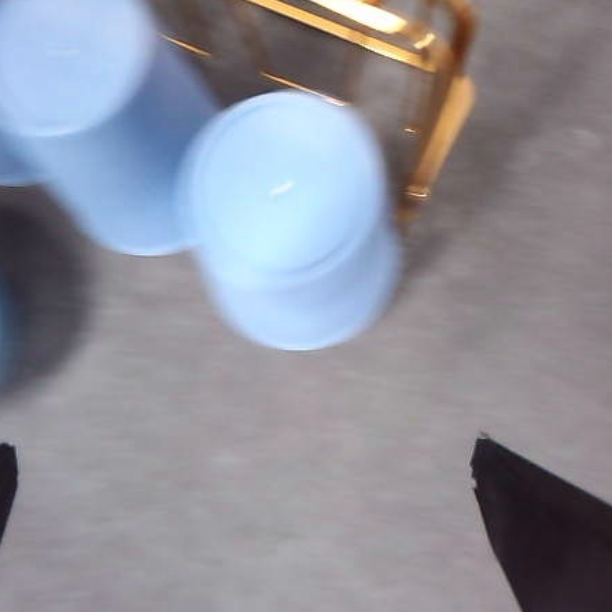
(1) I need the width of the cup at (283, 191). Use centimetres. Leave out the unit.
Solution: 5.7
